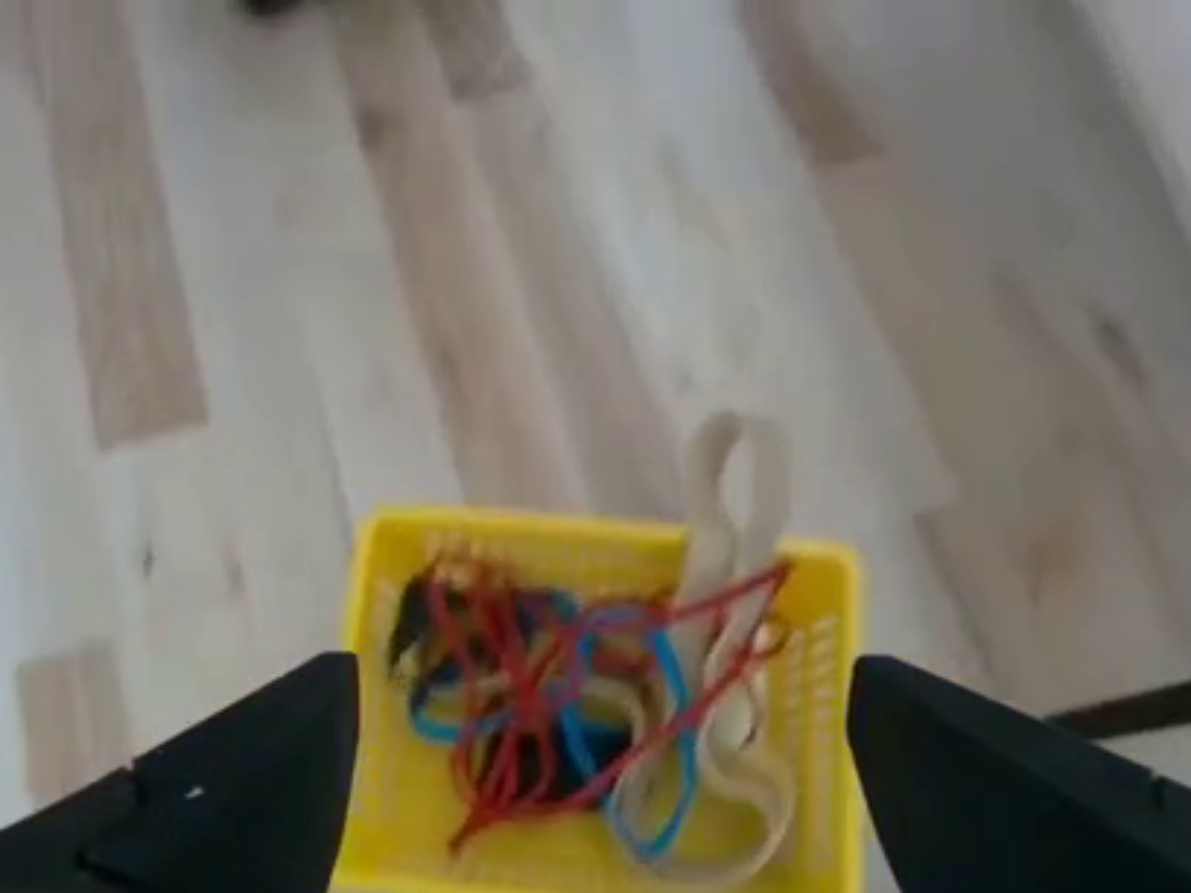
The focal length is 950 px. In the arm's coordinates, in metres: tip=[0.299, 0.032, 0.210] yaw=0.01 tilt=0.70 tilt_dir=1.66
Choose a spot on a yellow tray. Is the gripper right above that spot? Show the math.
Yellow tray: pixel (547, 865)
Spot straight below the gripper: (594, 796)
Error right in the picture ≈ -0.015 m
Error up in the picture ≈ -0.020 m
Picture right, in the arm's axes = (cos(yaw), sin(yaw)) = (cos(0.01), sin(0.01)) = (1.000, 0.010)
Picture up, in the arm's axes = (-sin(yaw), cos(yaw)) = (-0.010, 1.000)
Move = error right × picture right + error up × picture up = -0.015 × (1.000, 0.010) + (-0.020) × (-0.010, 1.000) = (-0.015, -0.020) m
New position = tip + move = (0.299, 0.032) + (-0.015, -0.020) = (0.284, 0.012) m
Length of the move = √((-0.015)² + (-0.020)²) = 0.025 m
Lined up (within 0.02 m)? 0.025 ≥ 0.02, so no
